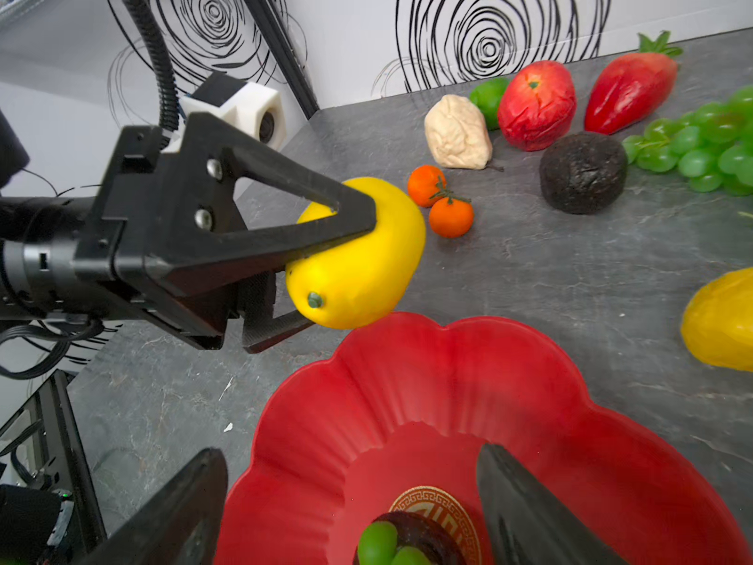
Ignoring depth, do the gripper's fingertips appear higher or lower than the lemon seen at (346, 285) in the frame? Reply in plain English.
The gripper's fingertips are lower in the frame.

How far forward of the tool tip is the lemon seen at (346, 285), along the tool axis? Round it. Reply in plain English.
Measured along the approach axis, the fingertips are short of the lemon seen at (346, 285) by 5 centimetres.

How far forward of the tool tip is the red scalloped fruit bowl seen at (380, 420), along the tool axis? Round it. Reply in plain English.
Measured along the approach axis, the fingertips are short of the red scalloped fruit bowl seen at (380, 420) by 11 centimetres.

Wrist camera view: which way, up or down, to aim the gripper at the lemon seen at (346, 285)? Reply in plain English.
For the jaws to point directly at the lemon seen at (346, 285), the camera frame direction is up.

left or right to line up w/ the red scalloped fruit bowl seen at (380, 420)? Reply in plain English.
Measured against the claw, the red scalloped fruit bowl seen at (380, 420) lies right.

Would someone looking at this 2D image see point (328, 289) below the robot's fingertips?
No.

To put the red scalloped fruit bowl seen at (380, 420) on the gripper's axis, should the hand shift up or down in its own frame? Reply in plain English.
To aim directly at the red scalloped fruit bowl seen at (380, 420), the end effector must shift, in its own frame, down.

